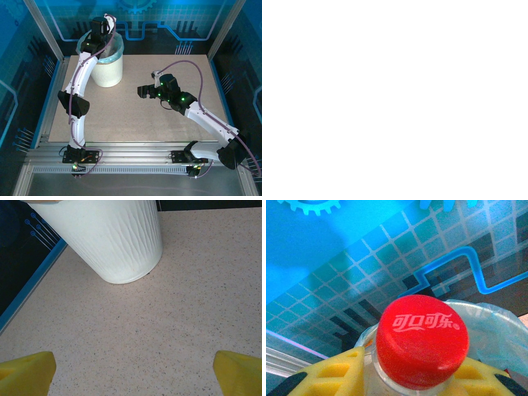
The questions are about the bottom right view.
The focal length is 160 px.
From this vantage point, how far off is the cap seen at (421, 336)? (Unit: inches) approx. 2.1 inches
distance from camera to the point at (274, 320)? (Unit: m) approx. 0.354 metres
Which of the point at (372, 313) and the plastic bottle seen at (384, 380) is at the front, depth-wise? the plastic bottle seen at (384, 380)
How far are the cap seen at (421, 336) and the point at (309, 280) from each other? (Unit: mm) approx. 299 millimetres
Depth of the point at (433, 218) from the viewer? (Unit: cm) approx. 24.4 centimetres
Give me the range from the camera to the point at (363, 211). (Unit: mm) approx. 228 millimetres
